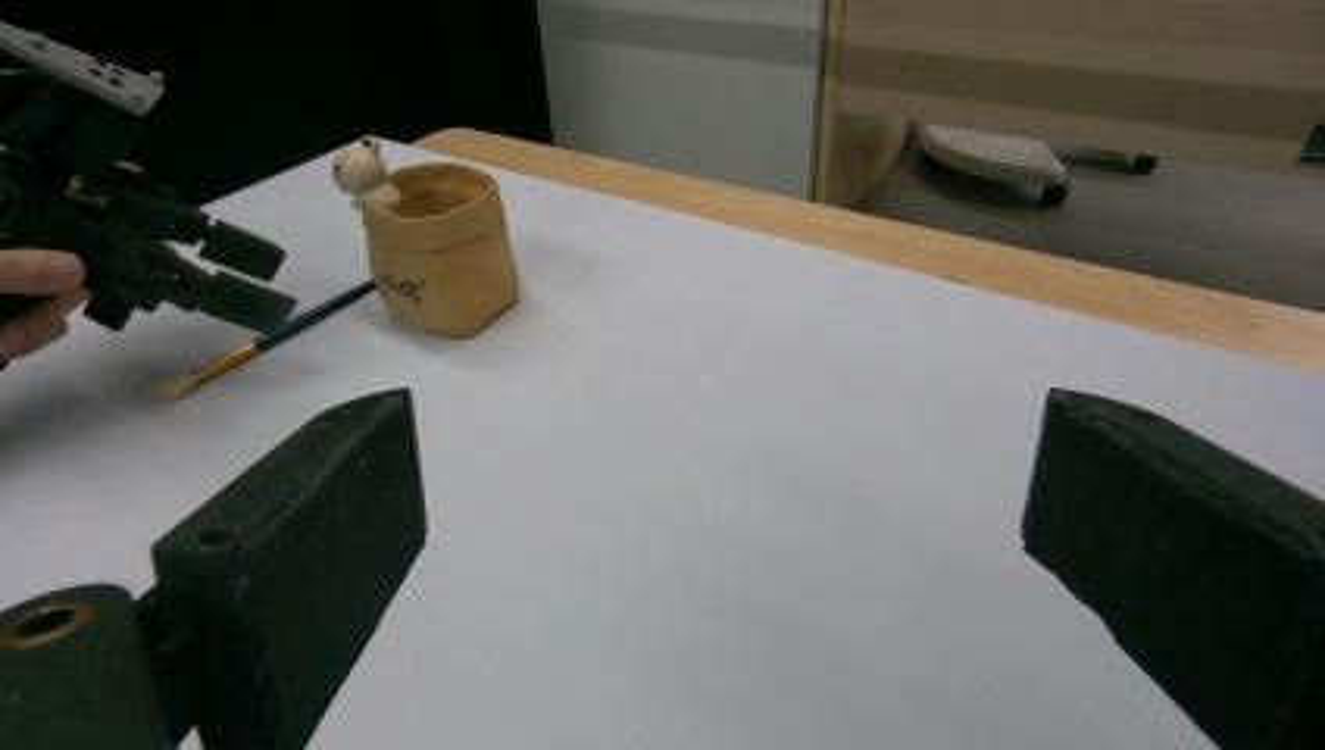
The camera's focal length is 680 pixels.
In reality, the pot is 7.8 centimetres wide.
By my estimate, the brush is 39.3 centimetres from the camera.
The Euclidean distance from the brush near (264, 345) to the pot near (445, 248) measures 13.4 centimetres.
